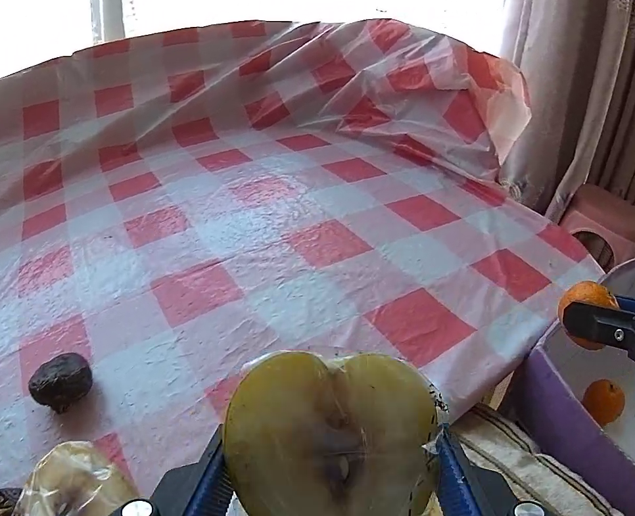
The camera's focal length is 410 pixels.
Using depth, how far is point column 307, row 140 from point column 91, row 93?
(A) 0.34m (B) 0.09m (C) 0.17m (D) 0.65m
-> A
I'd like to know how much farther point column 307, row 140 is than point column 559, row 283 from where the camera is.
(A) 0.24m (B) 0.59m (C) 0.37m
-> A
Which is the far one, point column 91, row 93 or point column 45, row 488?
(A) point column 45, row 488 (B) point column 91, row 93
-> B
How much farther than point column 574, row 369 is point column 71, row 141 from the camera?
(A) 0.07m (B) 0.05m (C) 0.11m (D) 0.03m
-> C
